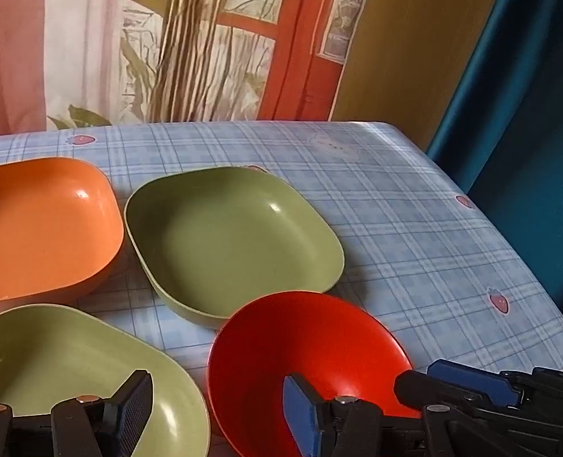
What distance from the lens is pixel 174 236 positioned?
11.45 inches

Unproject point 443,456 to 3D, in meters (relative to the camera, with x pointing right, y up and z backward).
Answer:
(0.033, -0.043, -0.070)

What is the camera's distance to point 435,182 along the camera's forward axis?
1.557 feet

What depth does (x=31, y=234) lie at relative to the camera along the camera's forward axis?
0.845 feet

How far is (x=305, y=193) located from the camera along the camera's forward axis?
1.257 feet

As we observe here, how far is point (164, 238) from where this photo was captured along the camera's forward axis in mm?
285

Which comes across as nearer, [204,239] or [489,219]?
[204,239]

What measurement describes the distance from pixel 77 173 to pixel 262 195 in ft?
0.468

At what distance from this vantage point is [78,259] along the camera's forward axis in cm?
25.2

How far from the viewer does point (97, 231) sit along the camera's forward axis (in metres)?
0.271

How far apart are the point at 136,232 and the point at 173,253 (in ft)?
0.096

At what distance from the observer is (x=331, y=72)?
1.723ft

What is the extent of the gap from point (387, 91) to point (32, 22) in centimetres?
46.9

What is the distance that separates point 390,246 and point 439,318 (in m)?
0.078

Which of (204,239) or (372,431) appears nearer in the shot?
(372,431)

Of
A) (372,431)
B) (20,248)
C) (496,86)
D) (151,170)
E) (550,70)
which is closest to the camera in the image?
(372,431)

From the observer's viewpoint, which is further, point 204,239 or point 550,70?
point 550,70

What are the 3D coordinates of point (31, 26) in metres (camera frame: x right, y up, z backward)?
(-0.260, 0.232, -0.368)

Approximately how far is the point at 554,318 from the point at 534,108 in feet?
0.852

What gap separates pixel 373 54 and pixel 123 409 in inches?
21.47

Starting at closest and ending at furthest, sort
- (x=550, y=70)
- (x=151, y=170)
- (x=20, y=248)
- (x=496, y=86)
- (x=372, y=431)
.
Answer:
(x=372, y=431) < (x=20, y=248) < (x=151, y=170) < (x=550, y=70) < (x=496, y=86)

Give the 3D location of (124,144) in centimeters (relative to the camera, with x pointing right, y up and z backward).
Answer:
(-14.6, 8.3, -38.0)

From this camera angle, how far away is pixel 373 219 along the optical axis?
1.256 feet
